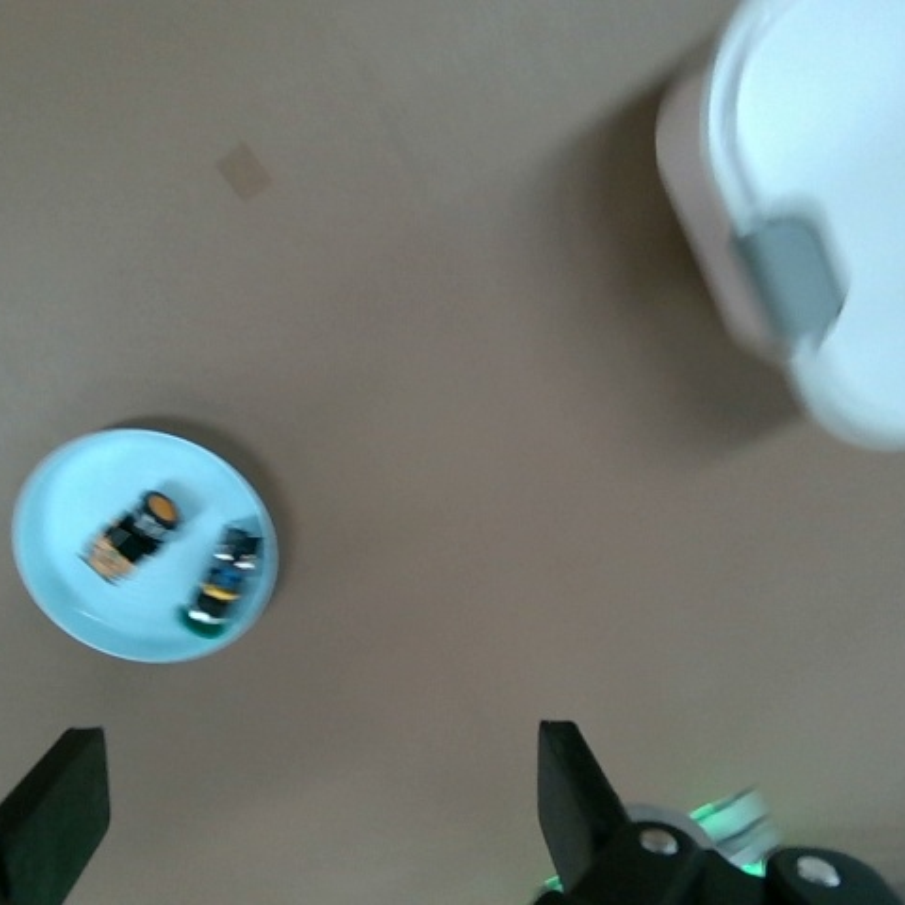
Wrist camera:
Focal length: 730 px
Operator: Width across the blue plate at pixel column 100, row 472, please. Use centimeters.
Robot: Probably around 19.0 cm.
